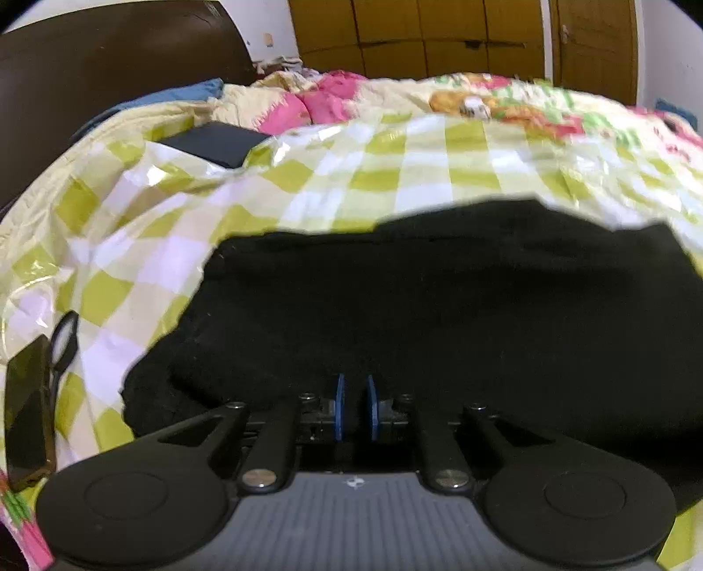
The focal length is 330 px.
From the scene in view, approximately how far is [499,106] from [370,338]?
0.676m

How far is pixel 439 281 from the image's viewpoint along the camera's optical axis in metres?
0.180

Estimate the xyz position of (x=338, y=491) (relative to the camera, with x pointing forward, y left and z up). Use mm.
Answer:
(54, 3, -39)

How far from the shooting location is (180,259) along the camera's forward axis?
26.4 centimetres

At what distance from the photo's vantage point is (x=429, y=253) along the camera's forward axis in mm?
191

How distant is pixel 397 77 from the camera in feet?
6.117

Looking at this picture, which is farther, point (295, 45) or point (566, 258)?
point (295, 45)

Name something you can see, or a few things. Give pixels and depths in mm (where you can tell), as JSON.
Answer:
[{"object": "black pants", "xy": [440, 316], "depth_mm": 169}, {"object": "phone", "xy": [27, 417]}, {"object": "dark flat case", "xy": [216, 143], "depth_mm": 498}, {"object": "round ring", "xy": [64, 340]}, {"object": "dark headboard", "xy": [88, 66]}]

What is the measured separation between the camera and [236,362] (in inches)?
6.31

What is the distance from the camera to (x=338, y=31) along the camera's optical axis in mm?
1697

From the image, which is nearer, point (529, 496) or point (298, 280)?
point (529, 496)

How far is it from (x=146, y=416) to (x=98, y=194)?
345mm

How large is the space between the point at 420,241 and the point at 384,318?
0.057 m

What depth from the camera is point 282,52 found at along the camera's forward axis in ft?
5.356

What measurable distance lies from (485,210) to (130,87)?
2.960ft

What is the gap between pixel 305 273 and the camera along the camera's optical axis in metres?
0.201

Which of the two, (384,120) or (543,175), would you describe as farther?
(384,120)

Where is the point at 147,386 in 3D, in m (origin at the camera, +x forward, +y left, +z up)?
(0.148, 0.112, -0.054)
